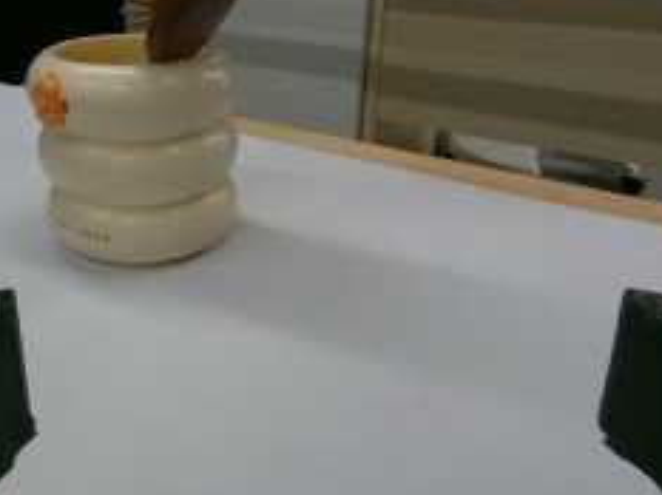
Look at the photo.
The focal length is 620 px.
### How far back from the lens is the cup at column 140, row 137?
27.9 cm

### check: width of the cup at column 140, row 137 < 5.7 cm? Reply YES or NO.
NO

